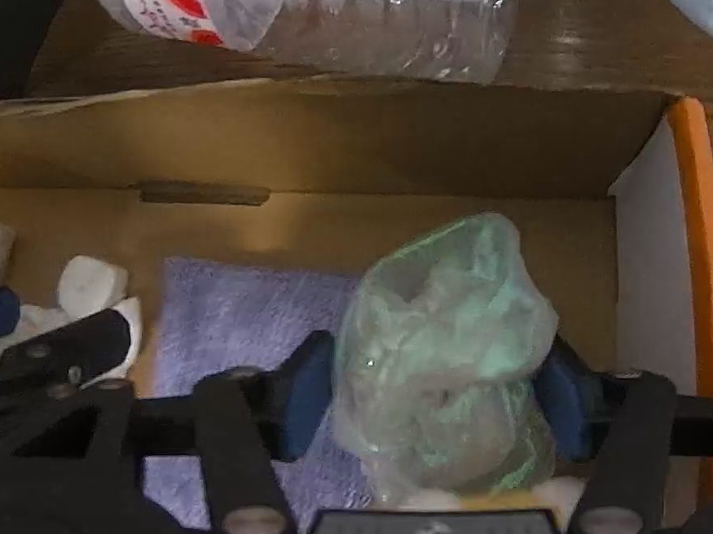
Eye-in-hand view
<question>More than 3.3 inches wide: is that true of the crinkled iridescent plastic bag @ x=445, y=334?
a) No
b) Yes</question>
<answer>a</answer>
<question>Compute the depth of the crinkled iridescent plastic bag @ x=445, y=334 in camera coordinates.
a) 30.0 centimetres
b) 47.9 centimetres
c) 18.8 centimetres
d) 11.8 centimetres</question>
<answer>d</answer>
